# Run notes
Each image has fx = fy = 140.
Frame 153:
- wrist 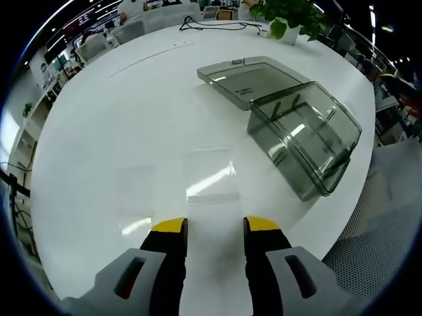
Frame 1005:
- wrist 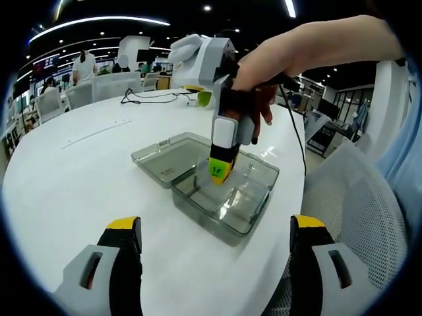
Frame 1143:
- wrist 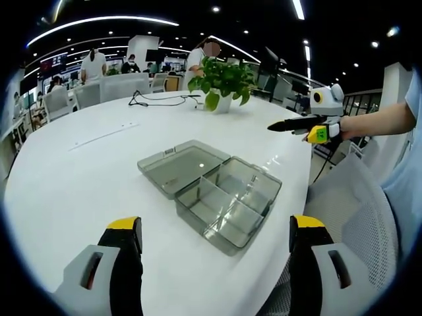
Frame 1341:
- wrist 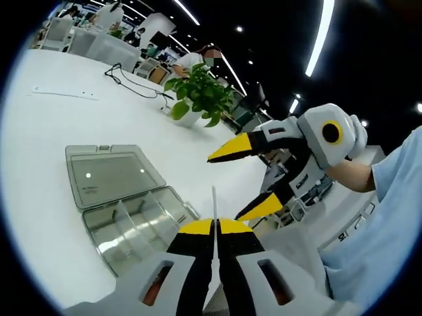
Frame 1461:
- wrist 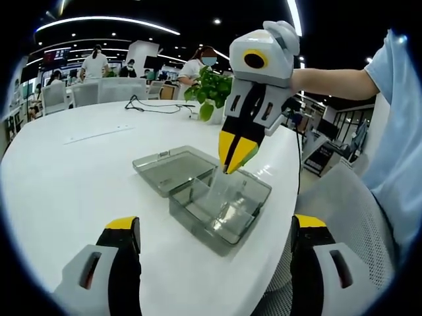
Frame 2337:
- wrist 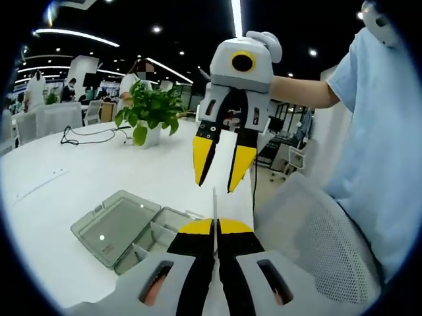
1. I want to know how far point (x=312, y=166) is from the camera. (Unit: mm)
Along the camera's viewing axis, point (x=312, y=166) is 1936 mm out.
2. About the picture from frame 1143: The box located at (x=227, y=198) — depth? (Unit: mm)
From where the picture was taken, the box located at (x=227, y=198) is about 248 mm away.
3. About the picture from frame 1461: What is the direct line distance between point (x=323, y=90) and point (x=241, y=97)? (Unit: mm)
Straight-line distance, point (x=323, y=90) to point (x=241, y=97): 192 mm.
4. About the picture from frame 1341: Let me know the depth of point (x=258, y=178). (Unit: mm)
Along the camera's viewing axis, point (x=258, y=178) is 903 mm out.
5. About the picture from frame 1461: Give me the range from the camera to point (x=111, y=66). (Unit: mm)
Measured from the camera, point (x=111, y=66) is 3474 mm away.
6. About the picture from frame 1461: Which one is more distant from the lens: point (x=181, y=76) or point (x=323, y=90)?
Of point (x=181, y=76) and point (x=323, y=90), the more distant from the viewpoint is point (x=181, y=76).
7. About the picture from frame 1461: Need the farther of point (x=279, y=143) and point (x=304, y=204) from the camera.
From the camera's viewpoint, the farther of point (x=279, y=143) and point (x=304, y=204) is point (x=279, y=143).
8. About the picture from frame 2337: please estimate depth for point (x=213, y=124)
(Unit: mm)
Seen from the camera, point (x=213, y=124) lies at a depth of 150 mm.
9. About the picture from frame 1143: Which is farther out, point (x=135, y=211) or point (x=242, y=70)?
For point (x=135, y=211) versus point (x=242, y=70), the deeper object is point (x=242, y=70).
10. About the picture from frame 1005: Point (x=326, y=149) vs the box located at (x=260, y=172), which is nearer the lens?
Between point (x=326, y=149) and the box located at (x=260, y=172), the one that comes first in depth is the box located at (x=260, y=172).
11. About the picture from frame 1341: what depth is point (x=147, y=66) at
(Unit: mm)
Looking through the camera, point (x=147, y=66) is about 2073 mm away.
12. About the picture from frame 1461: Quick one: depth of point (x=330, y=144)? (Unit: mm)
Point (x=330, y=144) lies at roughly 2082 mm from the camera.
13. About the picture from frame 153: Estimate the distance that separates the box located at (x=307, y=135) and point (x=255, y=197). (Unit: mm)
A straight line from the box located at (x=307, y=135) to point (x=255, y=197) would be 122 mm long.
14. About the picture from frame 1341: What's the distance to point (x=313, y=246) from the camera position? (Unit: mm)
From where the picture was taken, point (x=313, y=246) is about 175 mm away.
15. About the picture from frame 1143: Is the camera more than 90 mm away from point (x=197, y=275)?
Yes.
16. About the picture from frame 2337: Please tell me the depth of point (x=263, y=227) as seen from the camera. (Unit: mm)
Point (x=263, y=227) has a depth from the camera of 294 mm.
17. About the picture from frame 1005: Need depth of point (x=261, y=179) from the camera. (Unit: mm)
The distance between the lens and point (x=261, y=179) is 265 mm.
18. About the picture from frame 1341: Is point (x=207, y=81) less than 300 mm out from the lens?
No.
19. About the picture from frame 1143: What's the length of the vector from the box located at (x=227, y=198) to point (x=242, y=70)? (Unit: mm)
The distance of the box located at (x=227, y=198) from point (x=242, y=70) is about 604 mm.
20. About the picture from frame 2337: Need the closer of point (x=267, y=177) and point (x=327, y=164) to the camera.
Between point (x=267, y=177) and point (x=327, y=164), the one that comes first in depth is point (x=327, y=164).
